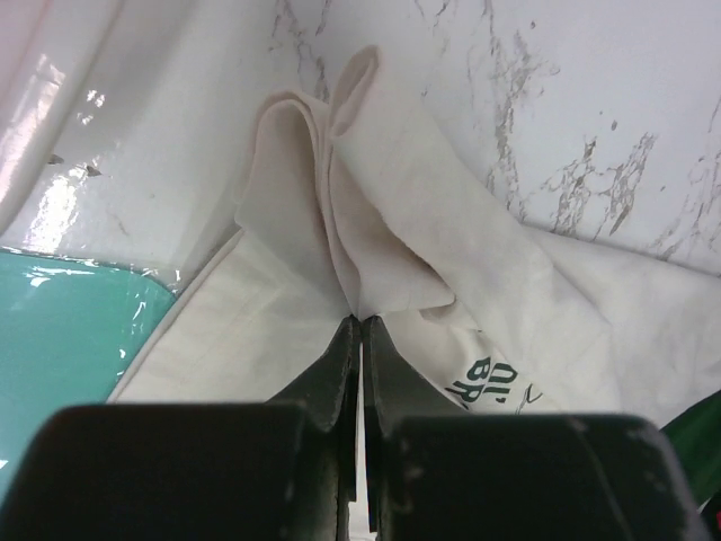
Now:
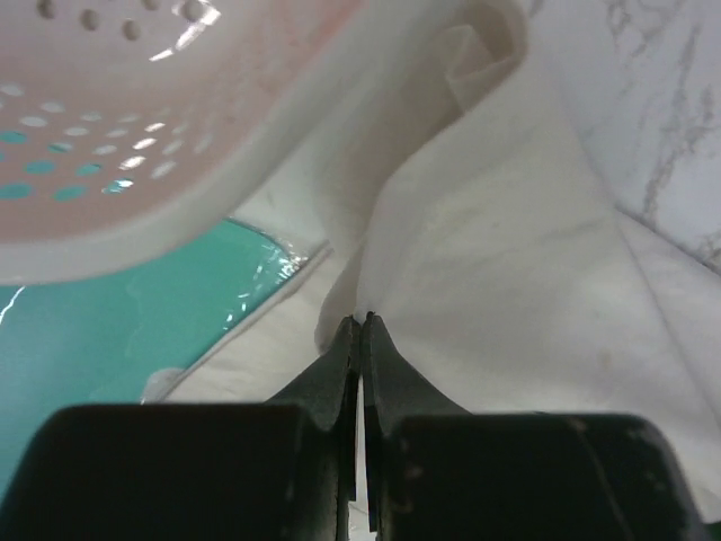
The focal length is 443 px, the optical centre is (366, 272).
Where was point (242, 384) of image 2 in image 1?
hidden
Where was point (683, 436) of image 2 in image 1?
[606, 359]
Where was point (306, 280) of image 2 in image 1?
[190, 303]
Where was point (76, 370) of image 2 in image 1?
out of view
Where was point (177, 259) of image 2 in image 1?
[39, 317]
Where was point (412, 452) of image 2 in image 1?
on the gripper
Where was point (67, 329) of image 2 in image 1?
out of view
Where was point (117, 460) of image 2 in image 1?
on the gripper
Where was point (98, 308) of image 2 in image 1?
out of view
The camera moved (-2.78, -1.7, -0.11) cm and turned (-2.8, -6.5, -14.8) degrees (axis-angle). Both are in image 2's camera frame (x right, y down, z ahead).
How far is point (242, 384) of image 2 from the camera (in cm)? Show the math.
Match in image 1: hidden, so can't triangulate
Depth ≈ 22.6 cm
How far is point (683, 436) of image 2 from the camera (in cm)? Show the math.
Match in image 1: (606, 359)
Lens distortion: small
Corrected for the turn = (606, 359) rotated by (2.8, 6.5, 14.8) degrees = (641, 410)
Shift in x = 641 - 683 = -42 px
Pixels from centre = 641 - 366 = 275 px
Depth = (focal length * move right - pixels from centre * move ahead) / shift = (443 * (-2.78) - 275 * (-0.11)) / (-42) = (-1231.54 - (-30.25)) / (-42) = -1201.29 / (-42) = 28.6 cm
